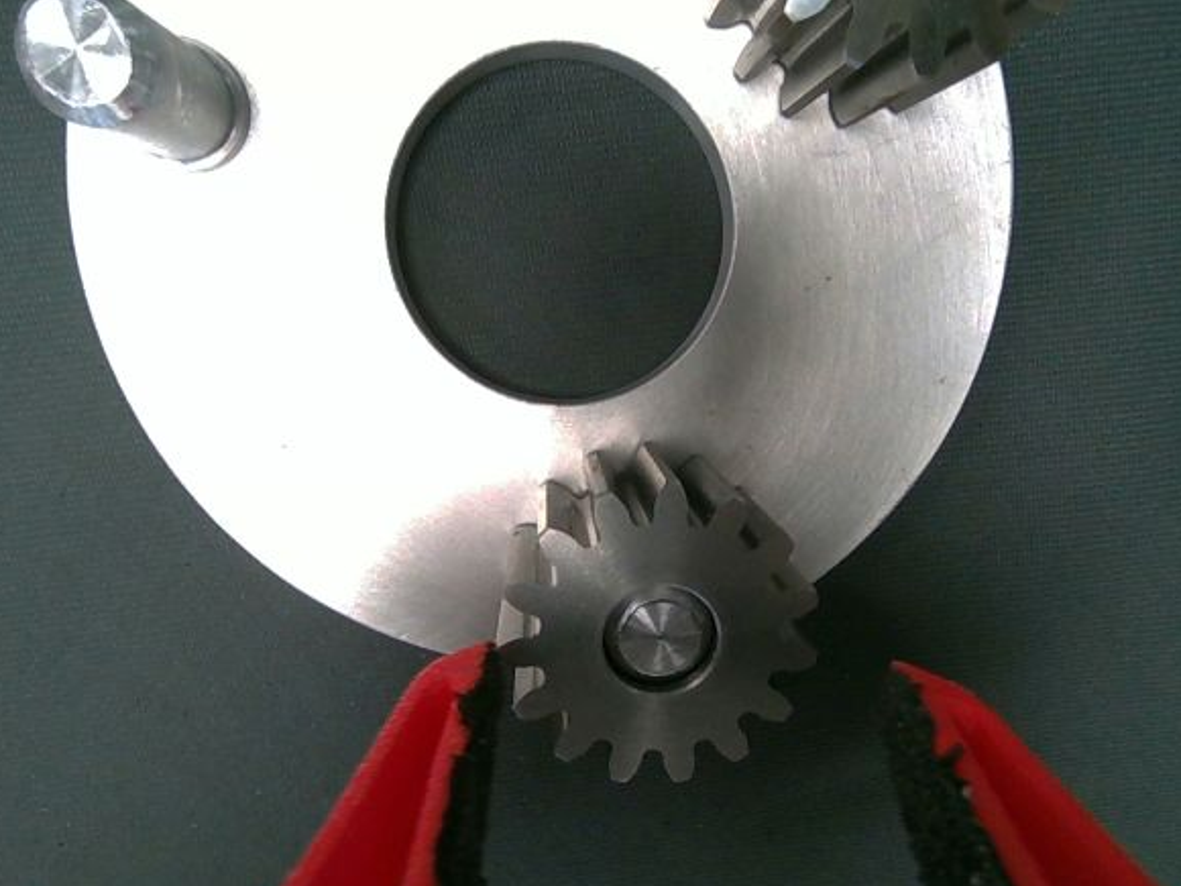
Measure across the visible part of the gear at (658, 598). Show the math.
Real size ≈ 3.6 cm
Endpoints: (653, 749), (664, 464)
Size in pixels = √((664 − 653)² + (749 − 464)²) = 285 px
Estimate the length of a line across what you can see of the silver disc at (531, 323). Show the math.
Real size ≈ 12.9 cm
Endpoints: (96, 323), (990, 323)
Size in pixels = 990 − 96 = 894 px
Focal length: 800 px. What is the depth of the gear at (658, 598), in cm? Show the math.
Depth = focal length × real size / size in pixels = 800 × 3.6 / 285 = 10.1 cm
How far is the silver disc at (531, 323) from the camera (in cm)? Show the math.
Depth = focal length × real size / size in pixels = 800 × 12.9 / 894 = 11.5 cm
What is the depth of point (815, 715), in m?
0.141
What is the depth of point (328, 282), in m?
0.111
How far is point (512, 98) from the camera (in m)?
0.109
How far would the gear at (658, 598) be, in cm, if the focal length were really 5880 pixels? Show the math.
Depth = focal length × real size / size in pixels = 5880 × 3.6 / 285 = 74.3 cm
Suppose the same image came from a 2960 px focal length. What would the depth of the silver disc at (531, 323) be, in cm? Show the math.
Depth = focal length × real size / size in pixels = 2960 × 12.9 / 894 = 42.7 cm
